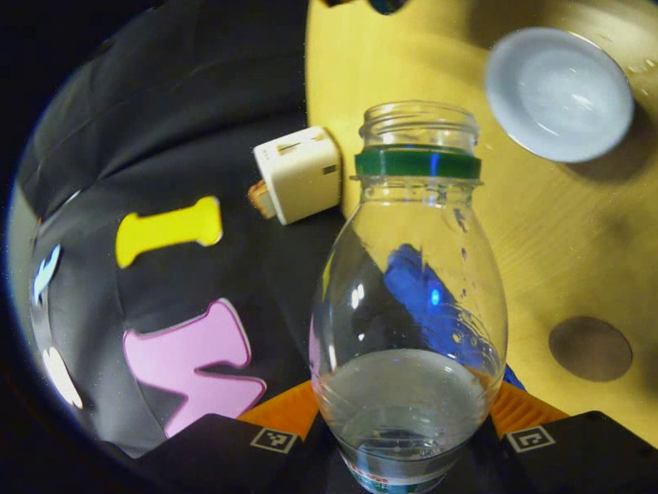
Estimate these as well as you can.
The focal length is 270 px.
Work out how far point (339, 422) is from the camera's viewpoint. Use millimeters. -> 70 millimeters
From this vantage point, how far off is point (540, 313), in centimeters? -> 18.0 centimeters
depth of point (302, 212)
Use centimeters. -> 55.7 centimeters
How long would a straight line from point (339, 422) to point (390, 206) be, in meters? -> 0.080 meters
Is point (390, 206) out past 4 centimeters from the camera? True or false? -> true
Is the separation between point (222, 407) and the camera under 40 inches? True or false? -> true
